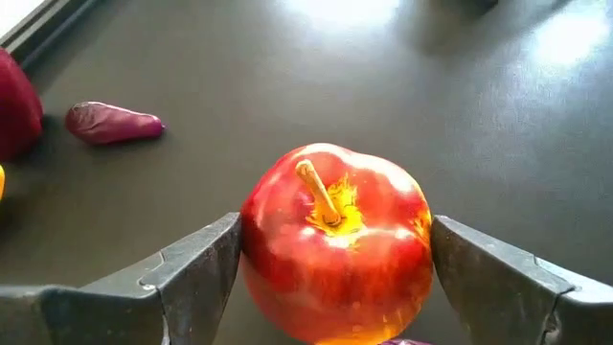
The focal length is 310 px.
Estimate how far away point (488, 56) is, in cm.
24.1
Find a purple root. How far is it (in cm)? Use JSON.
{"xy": [113, 123], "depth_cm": 19.6}
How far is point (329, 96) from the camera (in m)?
0.225
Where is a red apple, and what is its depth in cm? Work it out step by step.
Location: (335, 241)
Endpoints: (242, 243), (429, 243)
Span in pixels = 429 − 242 = 187 px
Real span ≈ 6.0 cm
Distance = focal length × real span / span in pixels = 310 × 6.0 / 187 = 9.9 cm
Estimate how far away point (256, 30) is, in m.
0.256
